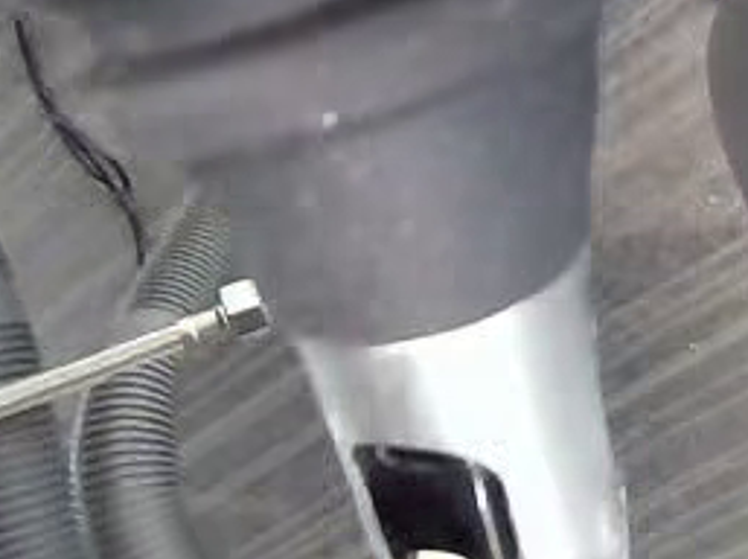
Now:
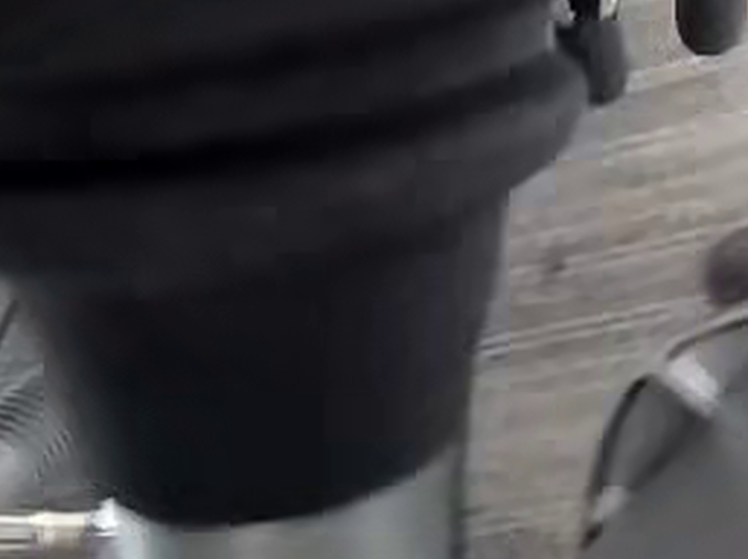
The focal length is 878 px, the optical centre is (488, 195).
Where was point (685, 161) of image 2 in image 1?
out of view
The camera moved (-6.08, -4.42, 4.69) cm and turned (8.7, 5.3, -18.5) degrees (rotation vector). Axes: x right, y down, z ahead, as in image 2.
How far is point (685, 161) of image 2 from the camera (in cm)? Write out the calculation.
Match in image 1: out of view, so can't triangulate
Depth by eye: about 58.7 cm
